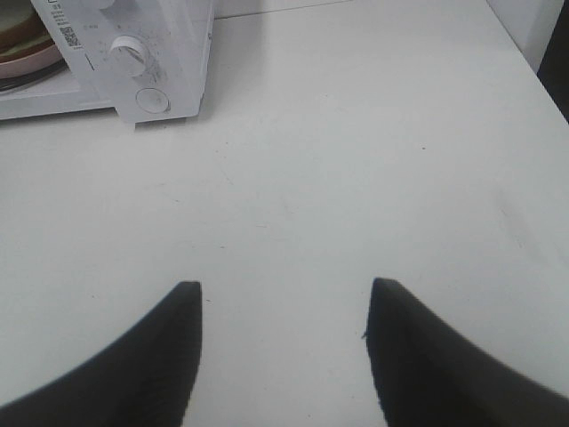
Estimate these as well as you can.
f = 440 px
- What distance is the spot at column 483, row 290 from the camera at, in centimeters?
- 36.7 cm
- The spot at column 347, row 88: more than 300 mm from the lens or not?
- yes
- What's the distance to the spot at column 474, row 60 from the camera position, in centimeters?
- 56.0 cm
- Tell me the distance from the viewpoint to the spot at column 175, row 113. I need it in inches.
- 20.6 in
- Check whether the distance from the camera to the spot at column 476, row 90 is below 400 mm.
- no
